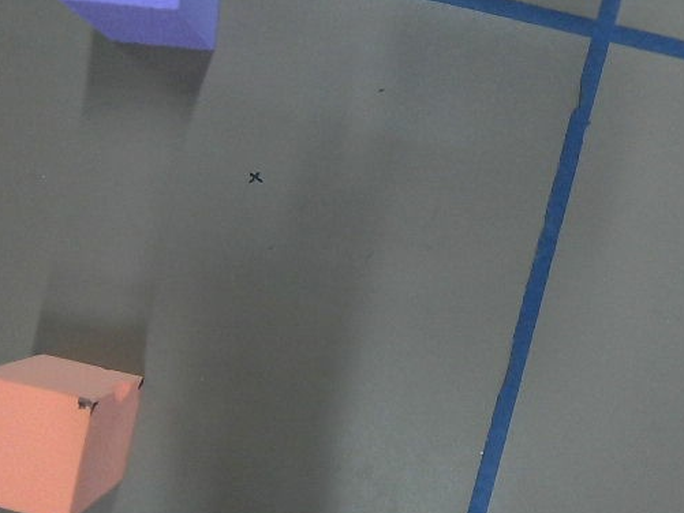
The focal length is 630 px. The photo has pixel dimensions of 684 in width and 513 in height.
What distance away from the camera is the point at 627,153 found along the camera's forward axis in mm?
340

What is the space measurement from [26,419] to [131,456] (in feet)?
0.25

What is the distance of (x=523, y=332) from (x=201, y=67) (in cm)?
23.2

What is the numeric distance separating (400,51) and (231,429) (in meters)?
0.23

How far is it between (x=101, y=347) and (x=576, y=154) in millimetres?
285

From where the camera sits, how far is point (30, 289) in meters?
0.36

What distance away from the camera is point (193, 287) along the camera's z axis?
35.7cm

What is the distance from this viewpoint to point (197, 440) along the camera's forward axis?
1.172 ft

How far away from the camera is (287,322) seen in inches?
13.91

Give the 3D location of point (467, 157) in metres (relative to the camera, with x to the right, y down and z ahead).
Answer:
(0.069, -0.055, 0.346)

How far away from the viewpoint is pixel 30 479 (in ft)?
0.97

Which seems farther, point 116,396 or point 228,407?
point 228,407

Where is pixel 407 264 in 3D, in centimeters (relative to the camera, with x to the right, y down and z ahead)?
(3.6, 0.4, 34.8)

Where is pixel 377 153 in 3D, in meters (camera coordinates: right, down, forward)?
(0.020, -0.057, 0.349)

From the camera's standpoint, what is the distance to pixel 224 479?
14.02 inches

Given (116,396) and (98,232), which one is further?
(98,232)

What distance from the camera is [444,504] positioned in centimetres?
34.7

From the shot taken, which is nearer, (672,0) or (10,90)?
(672,0)

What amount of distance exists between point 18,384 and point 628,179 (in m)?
0.33

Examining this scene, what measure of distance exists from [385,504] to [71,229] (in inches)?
9.21

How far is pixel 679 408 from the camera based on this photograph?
33.8 centimetres
